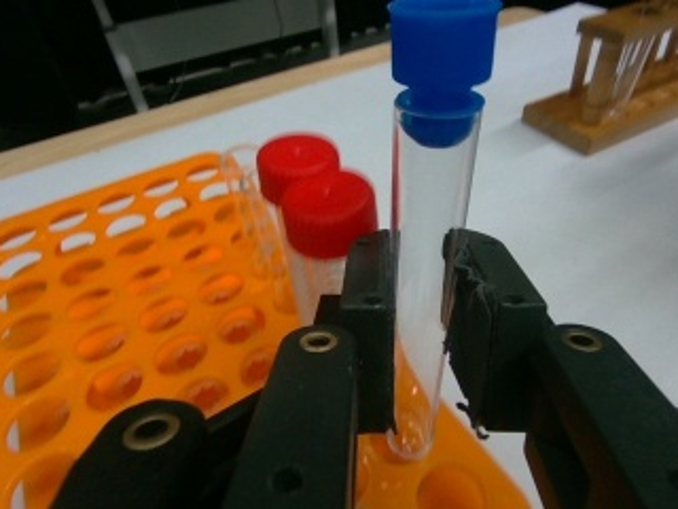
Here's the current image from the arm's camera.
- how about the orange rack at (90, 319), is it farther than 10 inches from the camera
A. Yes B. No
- B.
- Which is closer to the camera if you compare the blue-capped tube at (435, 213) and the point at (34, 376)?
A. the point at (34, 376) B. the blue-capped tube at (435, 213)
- B.
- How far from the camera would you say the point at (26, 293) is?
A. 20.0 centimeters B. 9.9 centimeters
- A.
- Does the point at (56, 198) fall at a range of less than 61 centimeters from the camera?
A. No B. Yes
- B.
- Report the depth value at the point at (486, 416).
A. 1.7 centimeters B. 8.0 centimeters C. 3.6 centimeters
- B.
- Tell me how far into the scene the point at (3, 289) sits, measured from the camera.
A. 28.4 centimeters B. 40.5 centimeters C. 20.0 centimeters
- C.
